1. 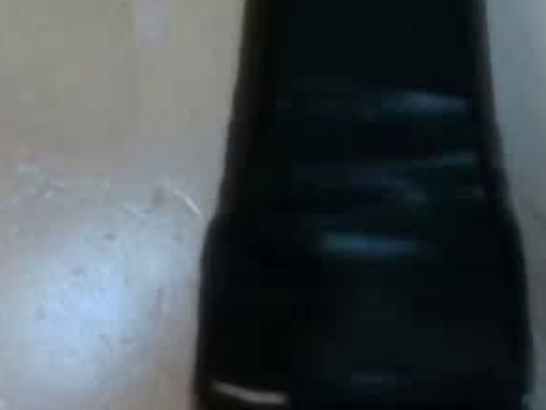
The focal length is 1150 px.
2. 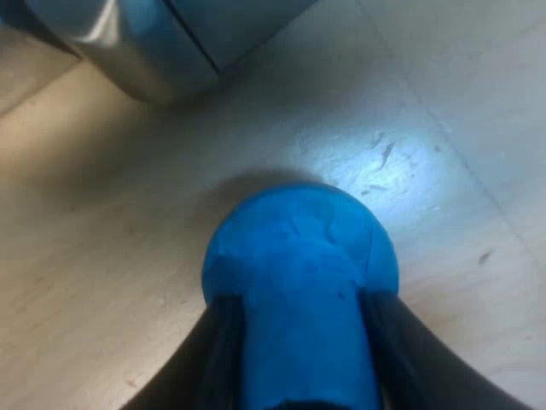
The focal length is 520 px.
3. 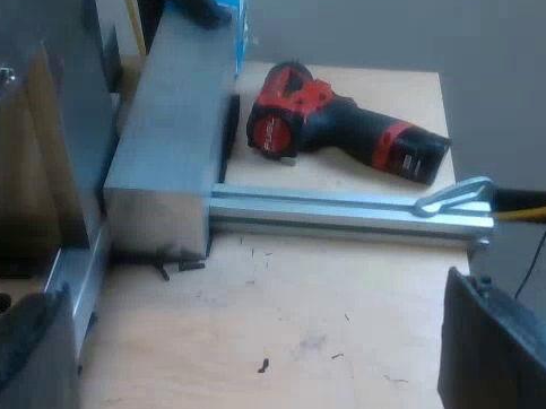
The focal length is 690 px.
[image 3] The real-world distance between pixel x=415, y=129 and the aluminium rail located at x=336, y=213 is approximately 13 cm.
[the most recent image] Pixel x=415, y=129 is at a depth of 66 cm.
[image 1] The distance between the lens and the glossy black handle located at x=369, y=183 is 10 cm.
